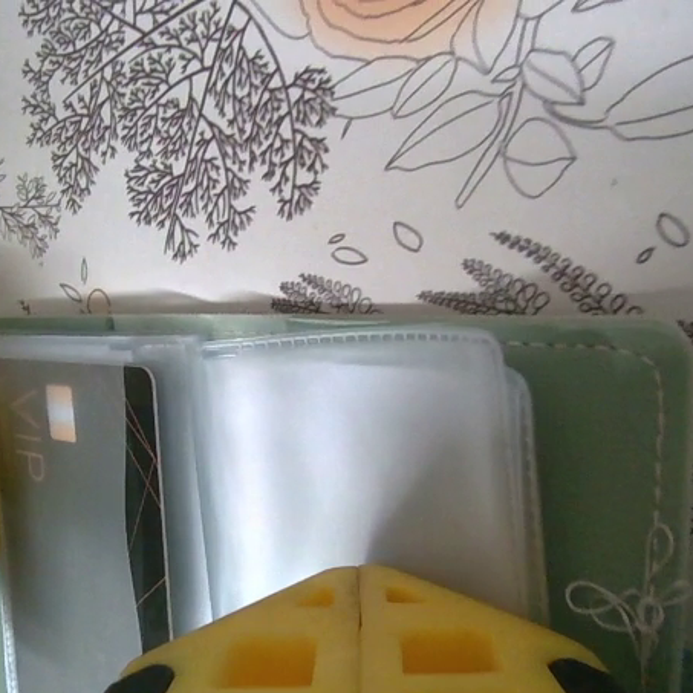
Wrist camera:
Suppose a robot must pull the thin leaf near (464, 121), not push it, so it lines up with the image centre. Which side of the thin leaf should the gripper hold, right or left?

left

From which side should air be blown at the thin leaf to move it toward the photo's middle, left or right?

right

